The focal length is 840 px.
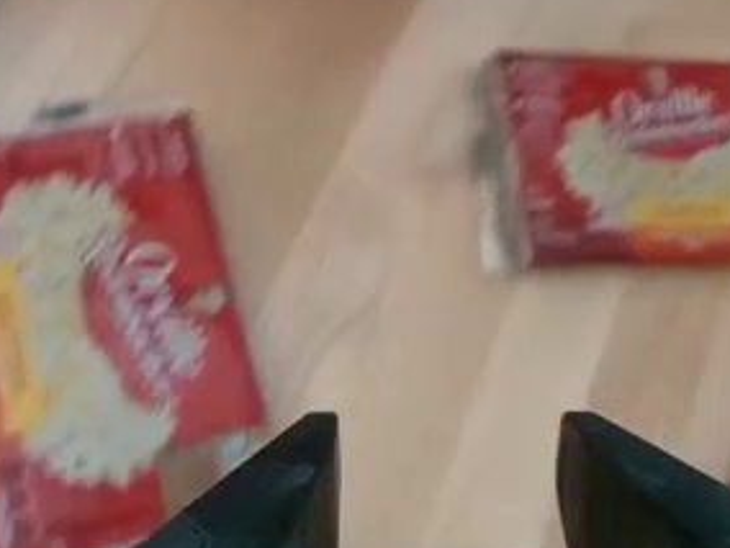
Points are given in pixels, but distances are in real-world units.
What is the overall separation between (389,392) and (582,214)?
0.117m

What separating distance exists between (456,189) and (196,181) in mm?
113

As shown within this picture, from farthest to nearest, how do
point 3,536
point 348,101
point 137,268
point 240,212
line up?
point 348,101, point 240,212, point 137,268, point 3,536

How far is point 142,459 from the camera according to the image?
0.951 feet

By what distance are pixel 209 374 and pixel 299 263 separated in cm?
6.2

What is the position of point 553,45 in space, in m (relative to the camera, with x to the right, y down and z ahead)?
(0.092, -0.111, 0.407)

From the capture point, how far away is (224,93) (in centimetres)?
35.8

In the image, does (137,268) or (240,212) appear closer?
(137,268)

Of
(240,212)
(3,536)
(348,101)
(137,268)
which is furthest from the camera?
(348,101)

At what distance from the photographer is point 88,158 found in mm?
319

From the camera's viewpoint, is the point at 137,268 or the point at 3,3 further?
the point at 3,3

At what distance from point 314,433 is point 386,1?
0.330 metres

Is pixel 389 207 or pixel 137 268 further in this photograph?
pixel 389 207

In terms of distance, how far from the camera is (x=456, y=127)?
1.243 feet

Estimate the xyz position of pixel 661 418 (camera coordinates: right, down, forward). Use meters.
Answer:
(0.128, 0.062, 0.354)

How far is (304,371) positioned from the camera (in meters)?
0.326

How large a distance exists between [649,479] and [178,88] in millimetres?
308

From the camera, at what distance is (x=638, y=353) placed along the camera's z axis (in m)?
0.362

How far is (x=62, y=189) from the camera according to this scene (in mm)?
313

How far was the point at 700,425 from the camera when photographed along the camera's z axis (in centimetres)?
35.7

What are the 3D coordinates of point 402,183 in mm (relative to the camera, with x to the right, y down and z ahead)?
(16, -39, 363)

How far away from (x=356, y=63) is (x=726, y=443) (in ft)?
0.769

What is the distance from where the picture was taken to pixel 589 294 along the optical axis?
36.6 centimetres
